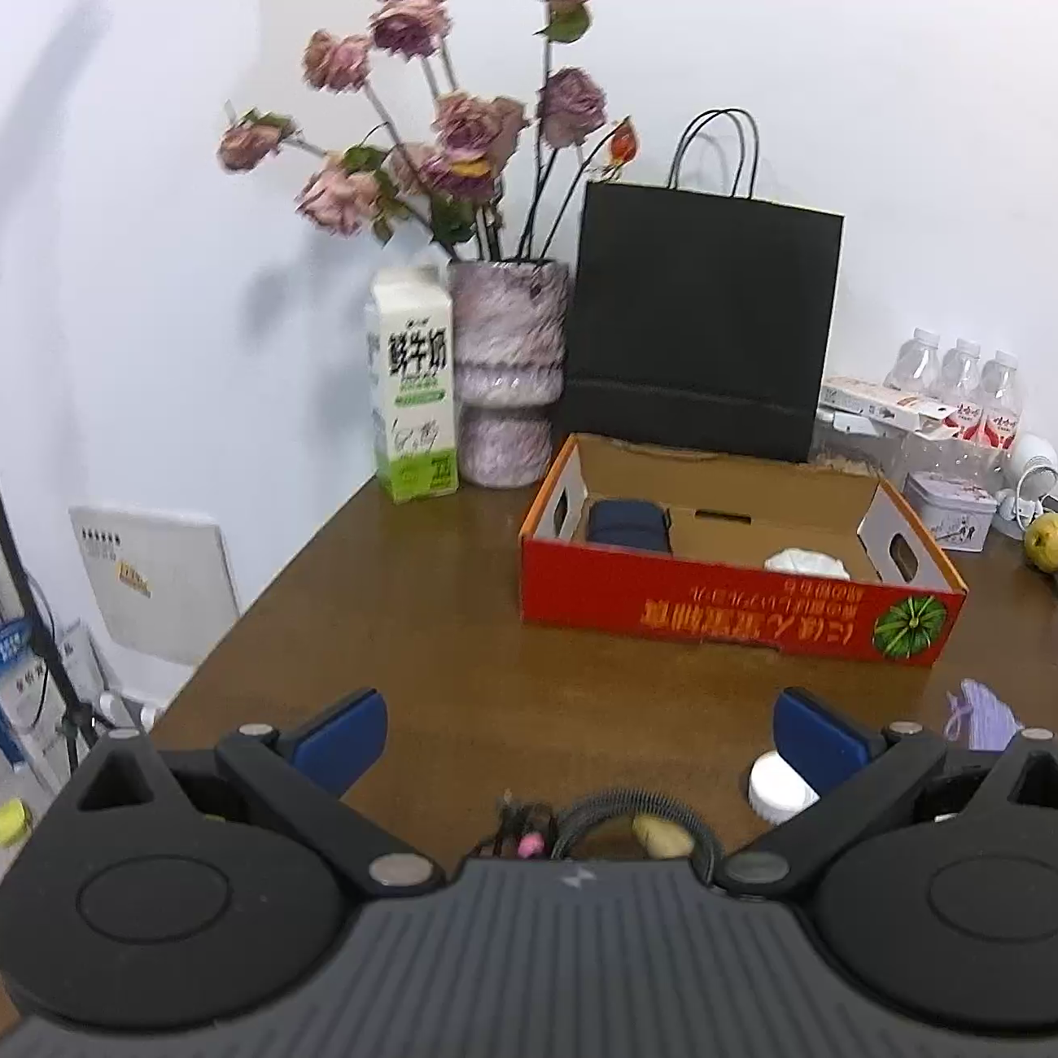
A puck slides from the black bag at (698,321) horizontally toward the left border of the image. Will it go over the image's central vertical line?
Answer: yes
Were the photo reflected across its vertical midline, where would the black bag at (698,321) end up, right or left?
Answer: left
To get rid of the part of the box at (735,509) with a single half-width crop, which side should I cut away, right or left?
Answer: right
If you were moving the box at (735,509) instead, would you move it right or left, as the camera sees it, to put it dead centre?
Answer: left
